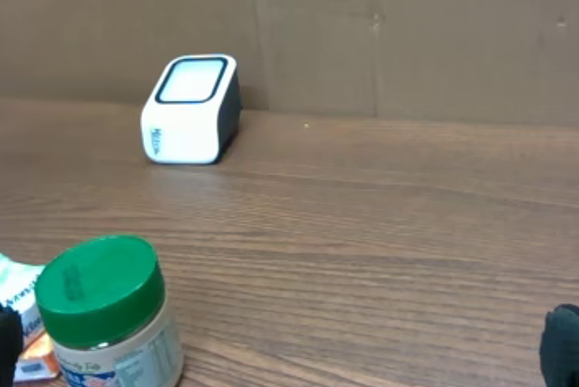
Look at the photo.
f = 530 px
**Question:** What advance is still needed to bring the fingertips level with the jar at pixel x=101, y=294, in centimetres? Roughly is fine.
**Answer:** 14 cm.

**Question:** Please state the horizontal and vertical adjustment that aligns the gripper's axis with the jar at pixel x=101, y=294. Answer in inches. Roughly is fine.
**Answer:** 4 in to the left; 5 in down.

